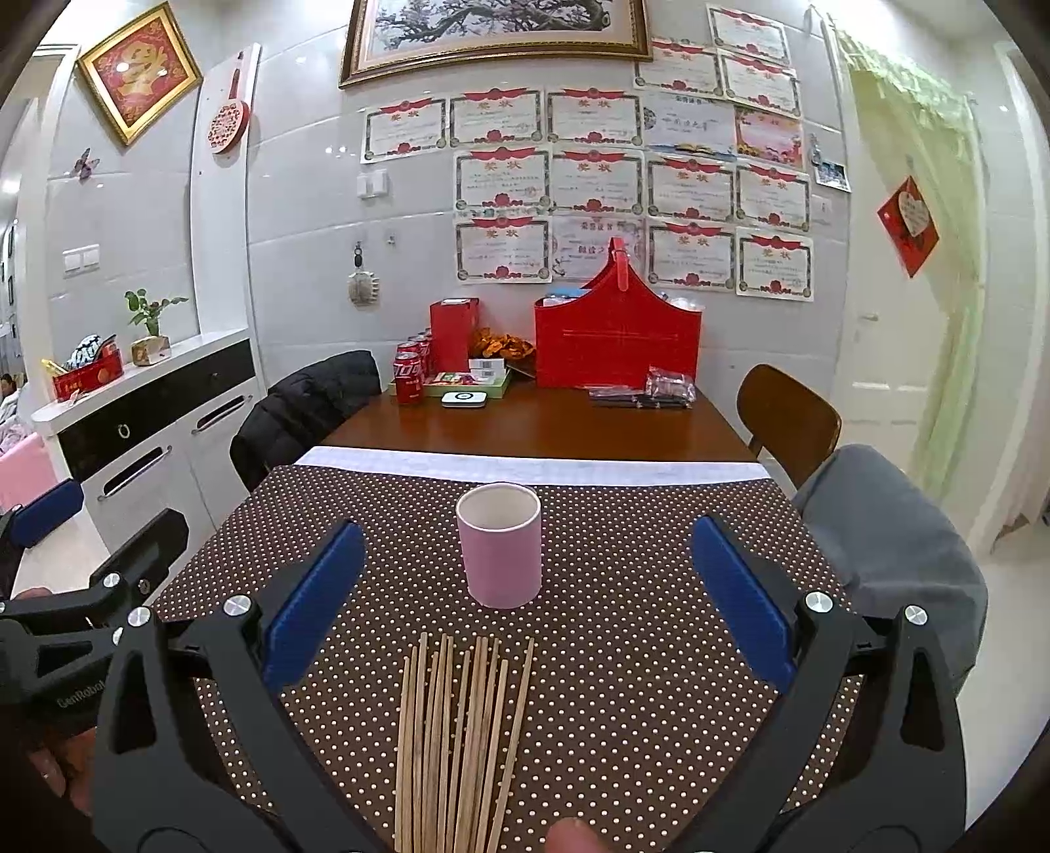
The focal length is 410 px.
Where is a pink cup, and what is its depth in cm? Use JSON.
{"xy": [497, 516], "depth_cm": 40.7}
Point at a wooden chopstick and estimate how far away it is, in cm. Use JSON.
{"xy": [526, 670], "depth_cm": 30.3}
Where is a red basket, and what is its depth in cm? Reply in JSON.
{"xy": [614, 332], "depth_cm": 93.6}
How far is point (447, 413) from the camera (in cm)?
85.9
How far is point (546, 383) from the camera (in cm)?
101.9
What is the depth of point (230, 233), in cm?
111.3
